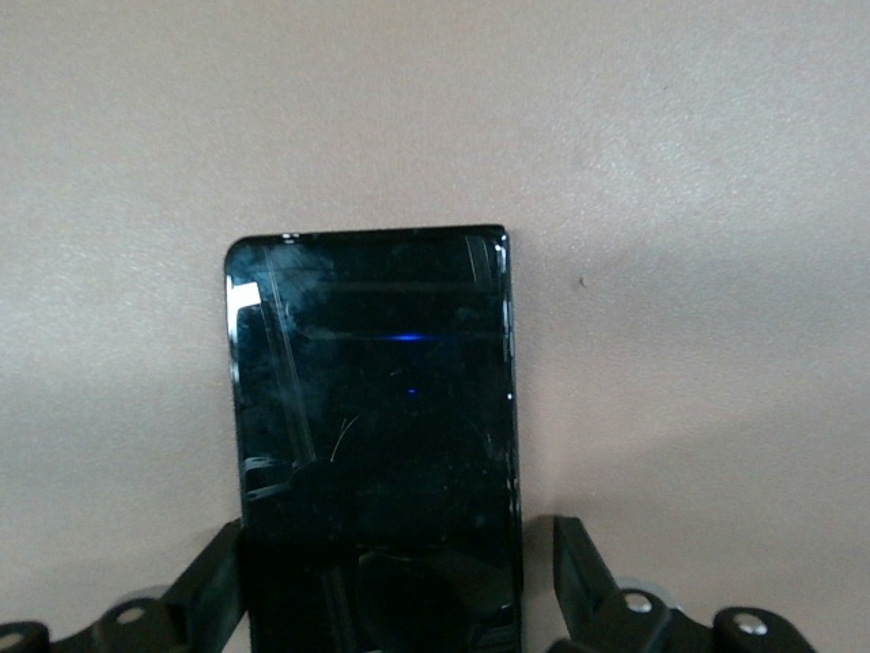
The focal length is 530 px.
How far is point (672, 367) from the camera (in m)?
0.142
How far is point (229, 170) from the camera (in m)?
0.134
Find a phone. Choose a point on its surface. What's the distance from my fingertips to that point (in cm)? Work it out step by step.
Where the fingertips would meet: at (406, 531), depth ≈ 16.4 cm
Phone: at (373, 336), depth ≈ 12.9 cm
Forward = object depth - fingertip depth = 12.9 - 16.4 = -3.5 cm
Right of the fingertips ≈ -0.6 cm
Down from the fingertips ≈ -6.1 cm
Total distance = √(forward² + right² + down²) = √((-3.5)² + (-0.6)² + (-6.1)²) = 7.1 cm
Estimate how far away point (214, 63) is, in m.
0.132
